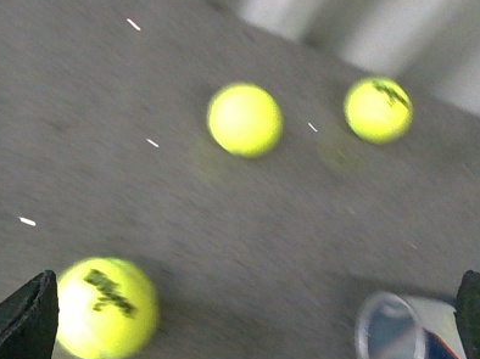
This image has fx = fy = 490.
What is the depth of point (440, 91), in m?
0.646
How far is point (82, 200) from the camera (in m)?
0.416
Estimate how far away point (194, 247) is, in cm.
42.4
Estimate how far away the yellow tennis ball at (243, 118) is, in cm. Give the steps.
Real span ≈ 7.7 cm
Edges: (217, 92), (272, 147)
Span in the image = √((272 - 217)² + (147 - 92)²) = 78 px
Distance from the camera = focal length × real span / span in the image = 490 × 7.7 / 78 = 48.4 cm
